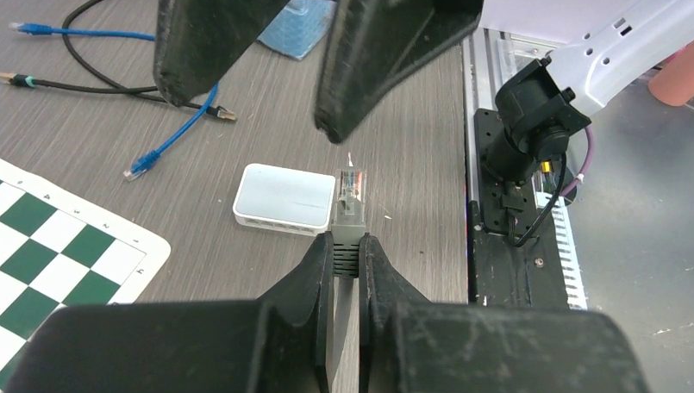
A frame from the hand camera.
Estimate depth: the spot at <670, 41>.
About 0.306 meters from the camera.

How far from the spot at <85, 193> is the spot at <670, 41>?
Approximately 0.582 meters.

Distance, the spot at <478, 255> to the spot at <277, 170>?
Close to 0.253 meters.

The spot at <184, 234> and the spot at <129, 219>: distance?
0.062 meters

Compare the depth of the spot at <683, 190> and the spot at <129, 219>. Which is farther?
The spot at <683, 190> lies farther out.

